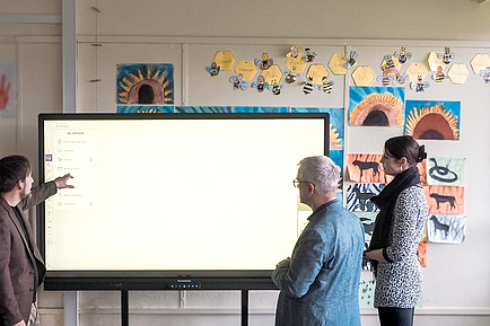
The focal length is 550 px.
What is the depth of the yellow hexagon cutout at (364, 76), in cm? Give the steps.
Endpoints: (351, 76), (375, 76)
True size ≈ 16.2 cm
Size in the image = 375 − 351 = 24 px
Distance from the camera = focal length × true size / size in the image = 550 × 16.2 / 24 = 371.2 cm
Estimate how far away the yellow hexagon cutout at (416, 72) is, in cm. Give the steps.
Endpoints: (405, 72), (428, 72)
True size ≈ 15.7 cm
Size in the image = 428 − 405 = 23 px
Distance from the camera = focal length × true size / size in the image = 550 × 15.7 / 23 = 375.4 cm
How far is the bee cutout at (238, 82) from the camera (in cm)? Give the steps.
Endpoints: (234, 74), (243, 90)
True size ≈ 12.2 cm
Size in the image = √((243 − 234)² + (90 − 74)²) = 18 px
Distance from the camera = focal length × true size / size in the image = 550 × 12.2 / 18 = 372.8 cm
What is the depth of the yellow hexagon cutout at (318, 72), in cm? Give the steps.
Endpoints: (310, 64), (326, 77)
True size ≈ 14.5 cm
Size in the image = √((326 − 310)² + (77 − 64)²) = 21 px
Distance from the camera = focal length × true size / size in the image = 550 × 14.5 / 21 = 379.8 cm
